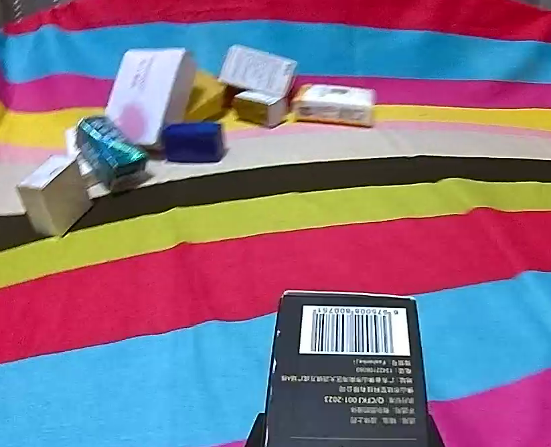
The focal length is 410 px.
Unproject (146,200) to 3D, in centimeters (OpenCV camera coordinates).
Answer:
(-9.6, -2.0, 29.8)

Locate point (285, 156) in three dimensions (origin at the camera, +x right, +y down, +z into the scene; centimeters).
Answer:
(0.7, -5.5, 33.8)

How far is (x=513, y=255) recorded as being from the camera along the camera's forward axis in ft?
0.76

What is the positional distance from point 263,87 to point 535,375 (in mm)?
343

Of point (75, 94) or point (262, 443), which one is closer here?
point (262, 443)

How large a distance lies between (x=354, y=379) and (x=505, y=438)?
0.332ft

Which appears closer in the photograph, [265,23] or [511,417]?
[511,417]

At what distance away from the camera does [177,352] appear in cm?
18.6

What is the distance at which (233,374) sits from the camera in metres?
0.17

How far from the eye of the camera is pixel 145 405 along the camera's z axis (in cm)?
16.3

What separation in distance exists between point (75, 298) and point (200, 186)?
0.415 ft

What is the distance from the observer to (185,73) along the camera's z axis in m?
0.35

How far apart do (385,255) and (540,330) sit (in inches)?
3.89

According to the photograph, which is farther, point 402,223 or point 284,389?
point 402,223

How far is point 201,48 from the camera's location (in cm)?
42.0

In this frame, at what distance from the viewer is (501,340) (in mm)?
178

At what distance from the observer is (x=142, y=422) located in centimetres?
15.6

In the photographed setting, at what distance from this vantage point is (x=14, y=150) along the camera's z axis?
338mm

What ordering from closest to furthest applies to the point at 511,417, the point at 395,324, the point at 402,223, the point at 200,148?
the point at 395,324
the point at 511,417
the point at 402,223
the point at 200,148

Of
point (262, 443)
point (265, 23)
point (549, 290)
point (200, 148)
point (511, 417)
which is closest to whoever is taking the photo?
point (262, 443)

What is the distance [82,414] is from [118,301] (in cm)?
7.0

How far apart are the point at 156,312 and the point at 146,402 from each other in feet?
0.17

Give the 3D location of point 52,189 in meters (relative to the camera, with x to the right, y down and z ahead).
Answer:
(-0.154, -0.031, 0.255)
